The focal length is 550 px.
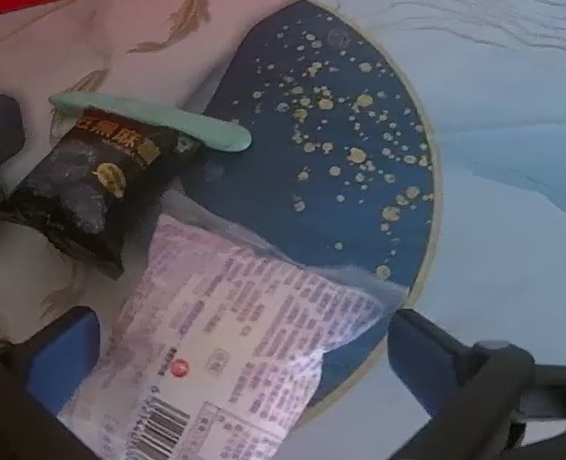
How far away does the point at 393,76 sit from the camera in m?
0.233

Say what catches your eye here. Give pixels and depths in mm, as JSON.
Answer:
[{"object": "pale pink printed packet", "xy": [229, 349], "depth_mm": 121}, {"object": "black snack bag", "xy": [104, 178], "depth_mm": 175}]

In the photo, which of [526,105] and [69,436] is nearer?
[69,436]

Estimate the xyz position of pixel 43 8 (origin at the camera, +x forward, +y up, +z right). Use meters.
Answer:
(0.269, 0.122, -0.133)

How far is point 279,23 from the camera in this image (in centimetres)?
25.2

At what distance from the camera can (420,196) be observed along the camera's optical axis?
20.4 cm

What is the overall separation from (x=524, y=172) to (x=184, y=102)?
0.145 meters

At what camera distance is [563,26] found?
248 mm

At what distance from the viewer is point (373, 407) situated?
0.554 feet

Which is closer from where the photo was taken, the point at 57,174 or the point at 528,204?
the point at 57,174

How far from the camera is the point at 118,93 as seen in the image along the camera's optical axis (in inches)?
9.26

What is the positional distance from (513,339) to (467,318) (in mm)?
19

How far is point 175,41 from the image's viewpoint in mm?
249

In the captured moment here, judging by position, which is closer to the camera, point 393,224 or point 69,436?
point 69,436

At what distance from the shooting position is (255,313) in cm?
12.5

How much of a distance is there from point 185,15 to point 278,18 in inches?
1.85

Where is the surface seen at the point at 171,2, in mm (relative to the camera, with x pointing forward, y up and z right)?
(263, 117, -57)

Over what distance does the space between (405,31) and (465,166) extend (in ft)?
0.260
